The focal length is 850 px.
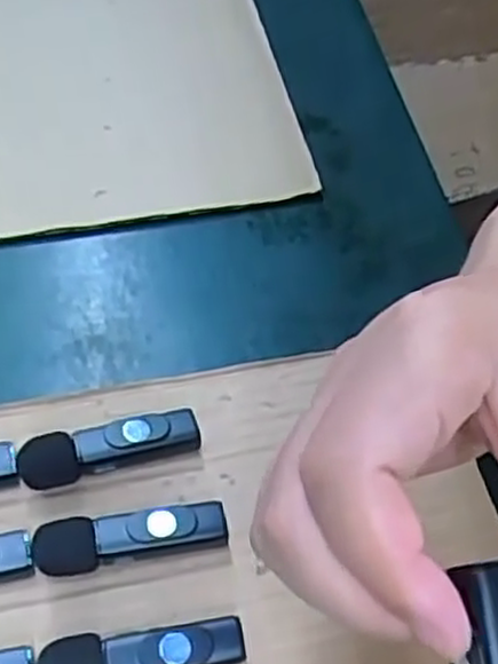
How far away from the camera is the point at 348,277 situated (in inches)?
15.83

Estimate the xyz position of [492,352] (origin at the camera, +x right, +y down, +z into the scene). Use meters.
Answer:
(0.051, 0.004, 0.177)

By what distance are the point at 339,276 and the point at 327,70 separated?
15.8cm

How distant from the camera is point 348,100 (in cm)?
48.1

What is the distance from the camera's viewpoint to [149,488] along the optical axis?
31.1 cm

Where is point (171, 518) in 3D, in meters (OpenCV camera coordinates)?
(-0.027, 0.064, 0.289)

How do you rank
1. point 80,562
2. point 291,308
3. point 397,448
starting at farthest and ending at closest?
point 291,308 → point 80,562 → point 397,448

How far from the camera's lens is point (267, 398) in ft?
1.098

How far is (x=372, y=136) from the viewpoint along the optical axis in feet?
1.525

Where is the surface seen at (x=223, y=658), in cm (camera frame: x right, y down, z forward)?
(-0.8, 10.6, 26.9)

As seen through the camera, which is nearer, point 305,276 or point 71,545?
point 71,545

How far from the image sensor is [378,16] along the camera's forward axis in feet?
2.569

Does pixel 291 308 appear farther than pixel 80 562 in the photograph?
Yes

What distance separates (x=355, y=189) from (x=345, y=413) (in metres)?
0.278

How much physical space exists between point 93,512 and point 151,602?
0.041 meters

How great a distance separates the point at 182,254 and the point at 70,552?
16.7cm

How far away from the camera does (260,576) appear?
0.293 meters

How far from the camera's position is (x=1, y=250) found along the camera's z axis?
0.400m

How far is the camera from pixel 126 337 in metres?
0.377

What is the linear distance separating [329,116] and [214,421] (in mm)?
214

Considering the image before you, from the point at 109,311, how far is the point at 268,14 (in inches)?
9.23

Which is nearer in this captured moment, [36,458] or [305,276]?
[36,458]

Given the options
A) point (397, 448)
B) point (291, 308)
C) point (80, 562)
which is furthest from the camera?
point (291, 308)
